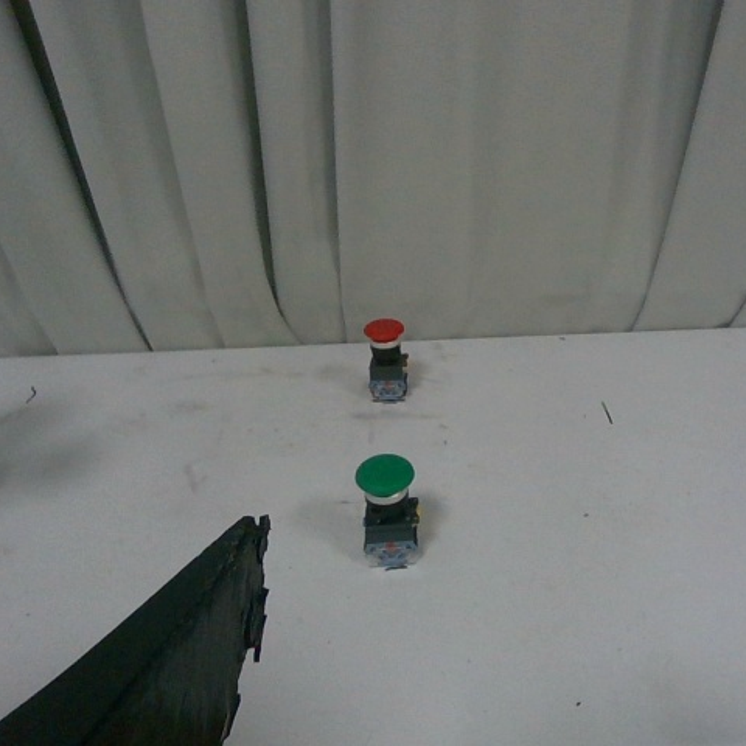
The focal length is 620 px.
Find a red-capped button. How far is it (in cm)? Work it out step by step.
Position in the image: (384, 330)
Opposite edges: (364, 331), (403, 331)
Size in pixels = 403 - 364 = 39 px
True size ≈ 3.6 cm
Depth = focal length × true size / size in pixels = 620 × 3.6 / 39 = 57.2 cm
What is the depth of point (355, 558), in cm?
43.6
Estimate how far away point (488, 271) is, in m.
0.66
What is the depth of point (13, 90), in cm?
53.5
